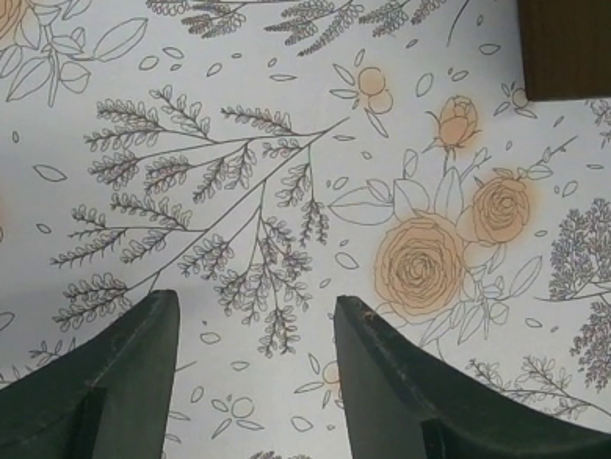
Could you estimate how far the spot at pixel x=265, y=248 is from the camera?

216 millimeters

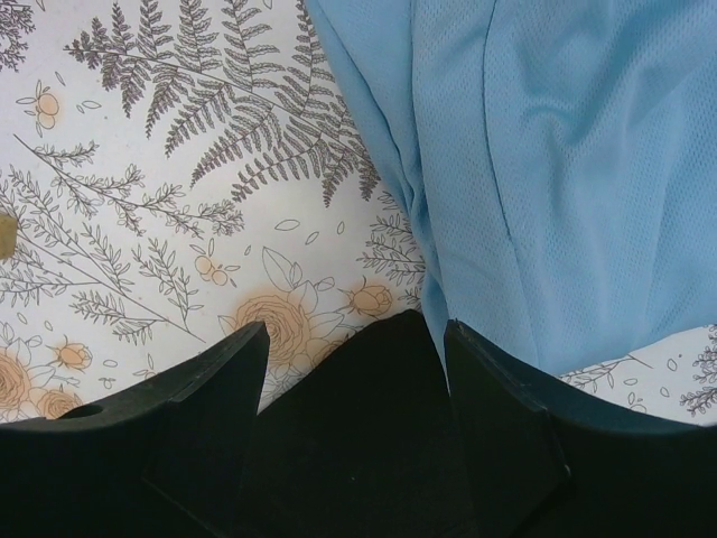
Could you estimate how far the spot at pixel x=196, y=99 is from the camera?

203 millimeters

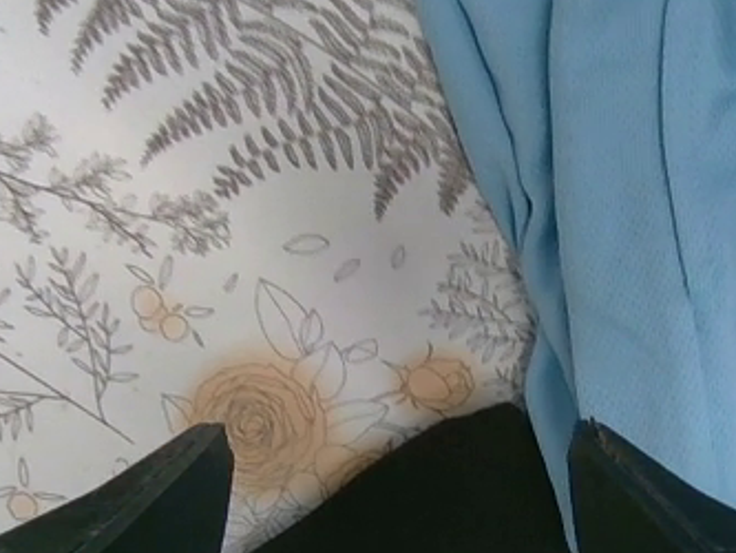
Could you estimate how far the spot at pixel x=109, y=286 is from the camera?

254 millimeters

